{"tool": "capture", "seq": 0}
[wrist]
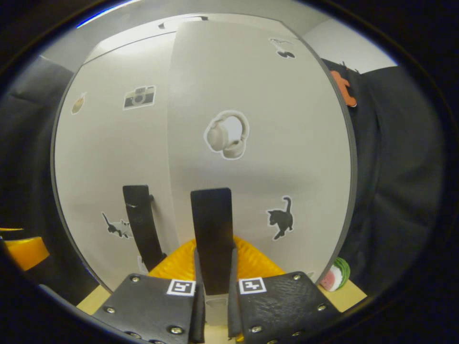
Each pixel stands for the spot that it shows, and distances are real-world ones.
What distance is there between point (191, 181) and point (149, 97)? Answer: approx. 5.4in
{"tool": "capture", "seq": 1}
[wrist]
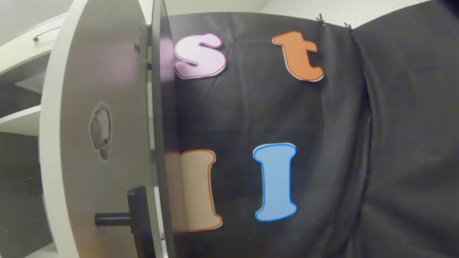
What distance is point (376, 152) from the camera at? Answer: approx. 29.4in
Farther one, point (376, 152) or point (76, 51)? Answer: point (376, 152)
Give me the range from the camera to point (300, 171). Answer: approx. 29.7in
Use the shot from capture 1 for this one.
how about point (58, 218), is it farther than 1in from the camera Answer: yep
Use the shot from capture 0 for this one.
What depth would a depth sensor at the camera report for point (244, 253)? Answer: approx. 4.3in
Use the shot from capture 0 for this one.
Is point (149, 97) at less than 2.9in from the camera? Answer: nope
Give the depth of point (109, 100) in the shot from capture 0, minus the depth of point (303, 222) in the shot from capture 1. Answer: -23.1in
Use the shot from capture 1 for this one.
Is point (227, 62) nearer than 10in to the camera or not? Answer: nope
